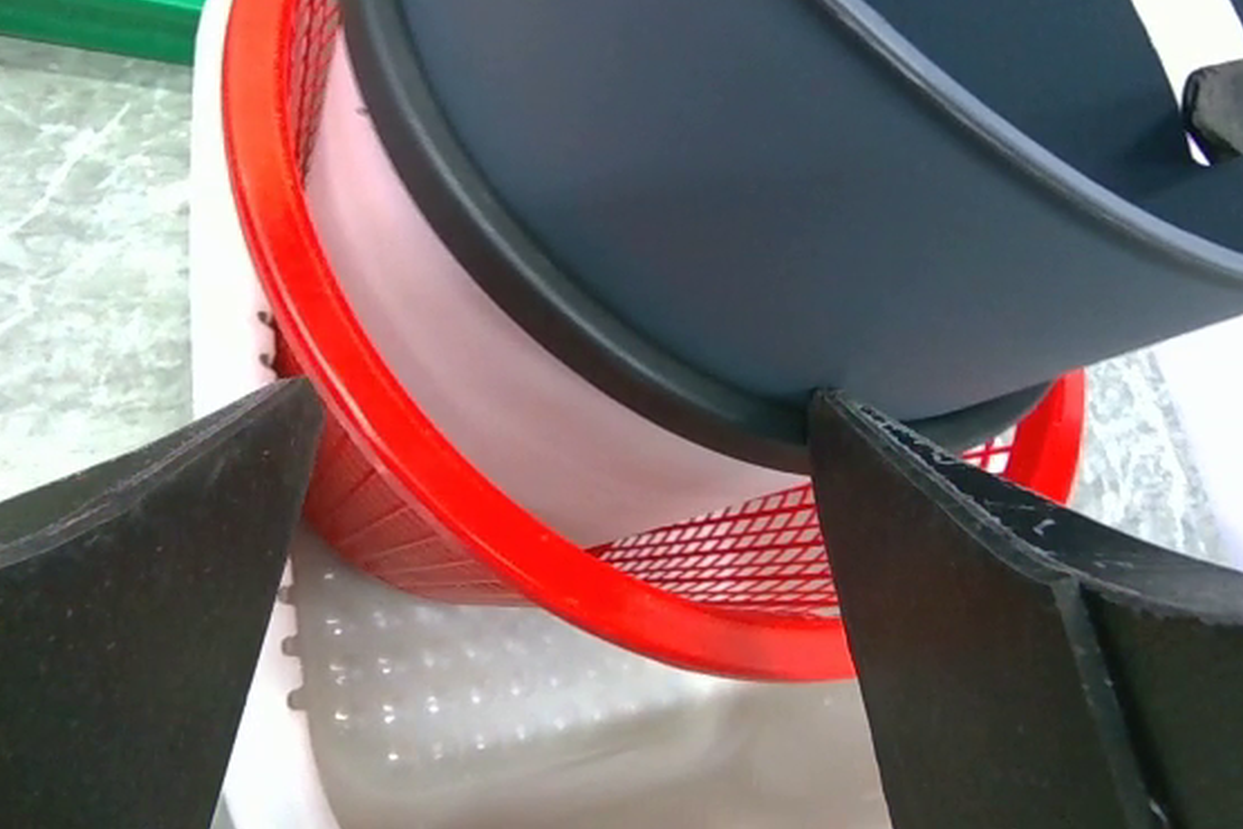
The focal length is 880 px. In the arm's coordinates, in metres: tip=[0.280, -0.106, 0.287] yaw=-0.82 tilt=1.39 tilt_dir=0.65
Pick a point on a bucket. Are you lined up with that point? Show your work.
Bucket: pixel (823, 137)
Going straight down, the gripper lands at: (557, 403)
Error right in the picture ≈ 0.002 m
Error up in the picture ≈ 0.013 m
Picture right, in the arm's axes = (cos(yaw), sin(yaw)) = (cos(-0.82), sin(-0.82)) = (0.682, -0.731)
Picture up, in the arm's axes = (-sin(yaw), cos(yaw)) = (0.731, 0.682)
Move = error right × picture right + error up × picture up = 0.002 × (0.682, -0.731) + 0.013 × (0.731, 0.682) = (0.011, 0.007) m
Goal = tip + move = (0.280, -0.106) + (0.011, 0.007) = (0.291, -0.099) m
Length of the move = √(0.011² + 0.007²) = 0.013 m
Lined up (within 0.02 m)? 0.013 < 0.02, so yes
